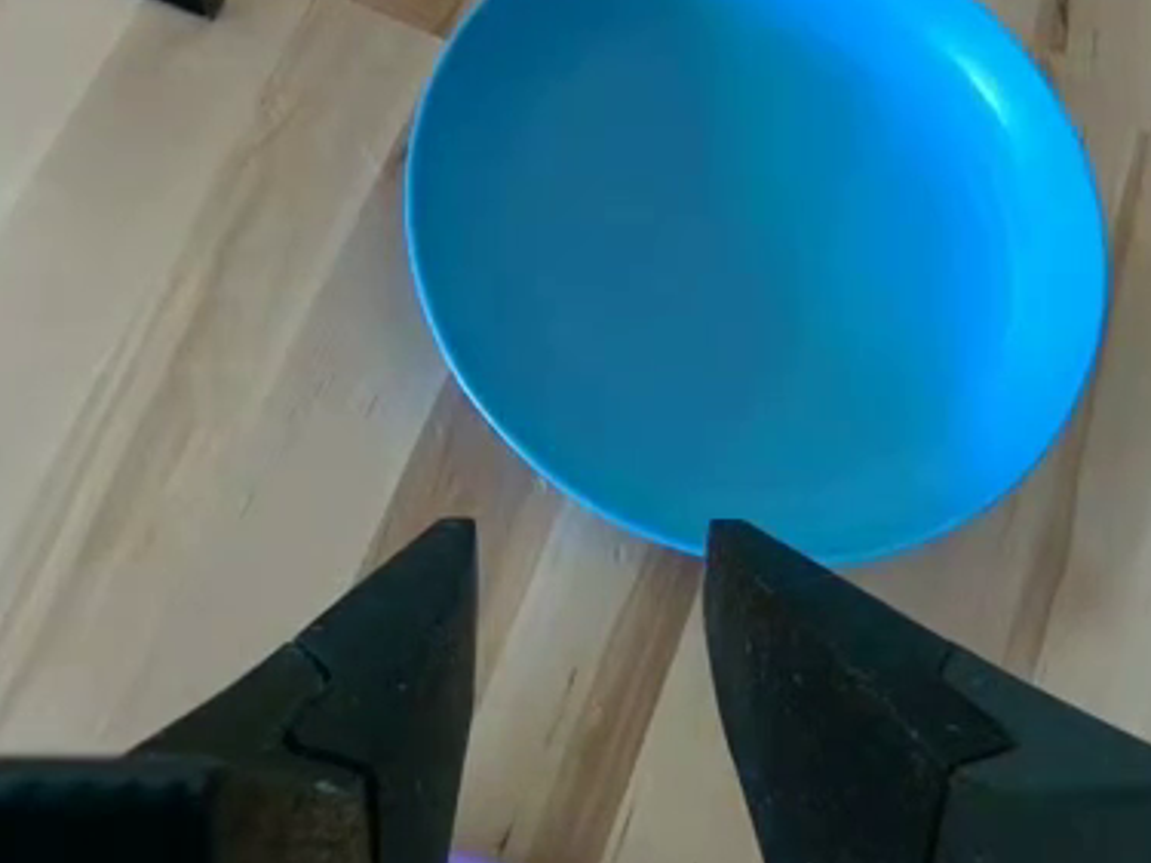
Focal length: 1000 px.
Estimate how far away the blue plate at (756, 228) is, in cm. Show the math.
True size ~ 19.8 cm
Edges: (408, 200), (1106, 259)
Size in pixels = sqrt((1106 - 408)**2 + (259 - 200)**2) = 700 px
Depth = focal length * true size / size in pixels = 1000 * 19.8 / 700 = 28.3 cm
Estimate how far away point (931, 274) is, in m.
0.302
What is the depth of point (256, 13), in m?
0.310
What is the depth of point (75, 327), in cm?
27.9
